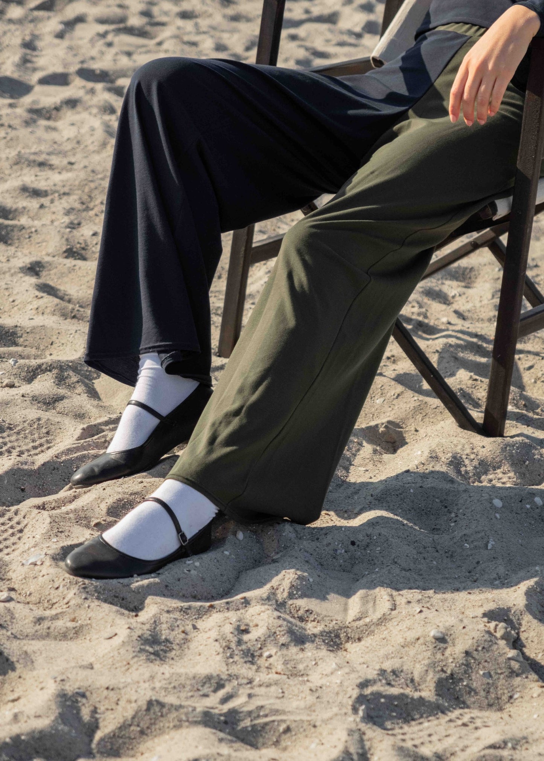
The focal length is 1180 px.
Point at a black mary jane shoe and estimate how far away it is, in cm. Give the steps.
Pixel: (126, 564)
Edges: (67, 568), (210, 535)
Span in the image = √((210 - 67)² + (568 - 535)²) = 147 px
True span ≈ 20.3 cm
Depth = focal length × true span / span in the image = 1180 × 20.3 / 147 = 163.0 cm
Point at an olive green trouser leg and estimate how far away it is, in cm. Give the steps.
Pixel: (340, 310)
Edges: (218, 504), (469, 43)
Span in the image = √((469 - 218)² + (504 - 43)²) = 525 px
True span ≈ 76.6 cm
Depth = focal length × true span / span in the image = 1180 × 76.6 / 525 = 172.2 cm
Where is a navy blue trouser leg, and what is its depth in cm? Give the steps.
Pixel: (221, 183)
Edges: (84, 357), (465, 25)
Span in the image = √((465 - 84)² + (357 - 25)²) = 505 px
True span ≈ 81.1 cm
Depth = focal length × true span / span in the image = 1180 × 81.1 / 505 = 189.5 cm
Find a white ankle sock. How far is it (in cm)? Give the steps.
Pixel: (157, 523)
Edges: (112, 546), (206, 498)
Span in the image = √((206 - 112)² + (546 - 498)²) = 106 px
True span ≈ 15.0 cm
Depth = focal length × true span / span in the image = 1180 × 15.0 / 106 = 167.0 cm
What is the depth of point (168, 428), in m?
1.910
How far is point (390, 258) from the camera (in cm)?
174.9
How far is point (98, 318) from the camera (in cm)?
189.4
